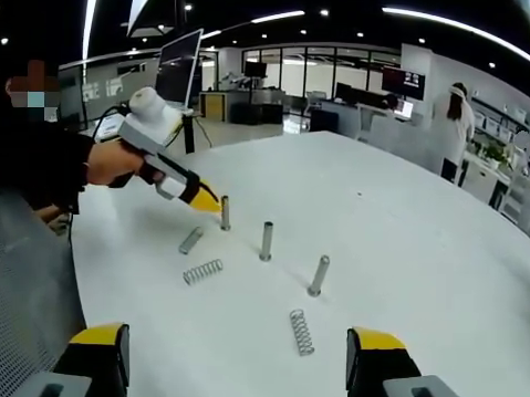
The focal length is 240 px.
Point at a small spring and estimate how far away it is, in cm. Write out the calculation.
Pixel: (193, 275)
Endpoints: (185, 279), (222, 264)
Span in the image = sqrt((222 - 185)^2 + (279 - 264)^2) = 40 px
Physical span: about 5.4 cm
Depth = focal length * physical span / span in the image = 240 * 5.4 / 40 = 32.4 cm
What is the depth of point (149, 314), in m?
0.25
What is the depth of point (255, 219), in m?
0.41
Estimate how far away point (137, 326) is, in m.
0.23
